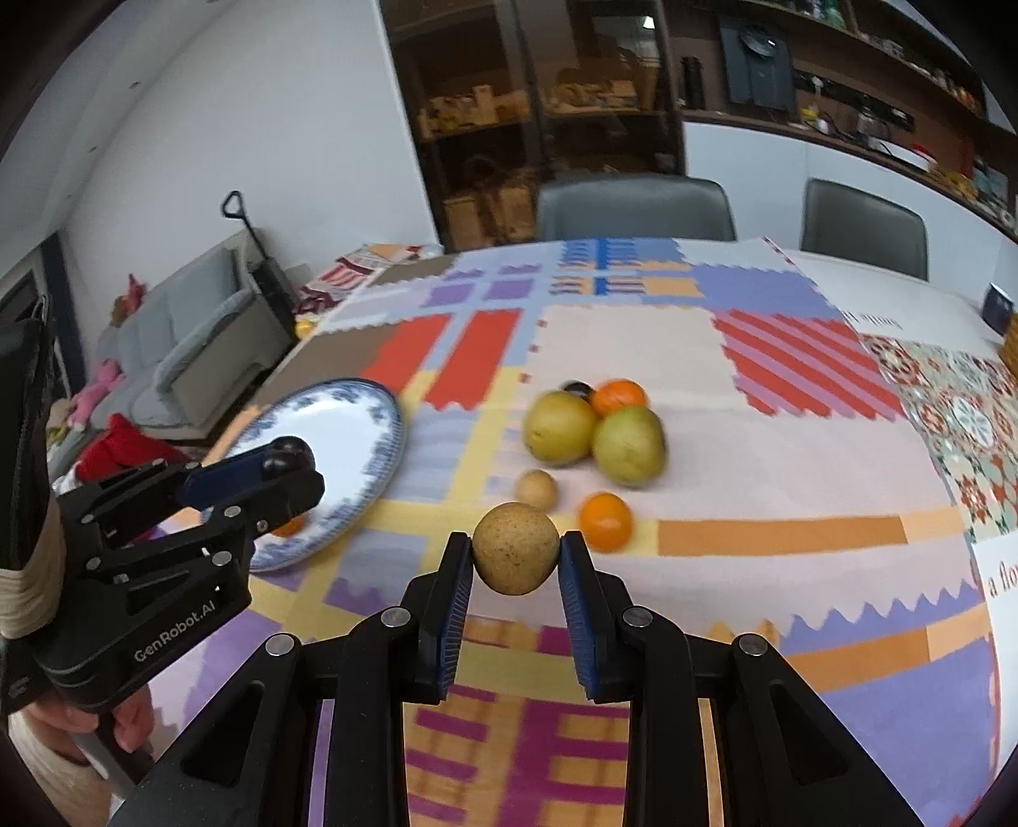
Is a gripper opening of 0.018 meters wide enough to fit around the orange at pixel (606, 518)? -> no
is a 0.05 meters opening between the fingers too small for the small tan fruit at pixel (514, 538)? -> no
The orange at pixel (606, 518) is fixed in place. Closer to the camera or farther from it: which way does the small tan fruit at pixel (514, 538) have to go to reach it? -> farther
Is the orange at pixel (606, 518) positioned on the right or on the left of the blue-and-white plate at pixel (351, 426), as seen in the image? -> right
Is the blue-and-white plate at pixel (351, 426) supposed to come closer to the camera or go farther from the camera to get to the orange at pixel (606, 518)? -> closer
Imagine someone sliding the small tan fruit at pixel (514, 538) over to the blue-and-white plate at pixel (351, 426). Right or left, in the image? -> left
